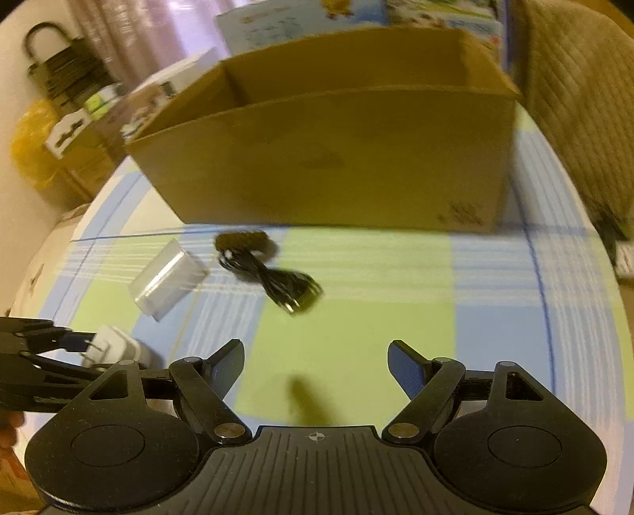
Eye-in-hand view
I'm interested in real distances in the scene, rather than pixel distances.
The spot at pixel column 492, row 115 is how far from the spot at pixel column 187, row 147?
About 22.8cm, straight-line.
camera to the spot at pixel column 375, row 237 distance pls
Depth: 24.8cm.
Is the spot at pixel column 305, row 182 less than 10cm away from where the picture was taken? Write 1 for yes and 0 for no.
0
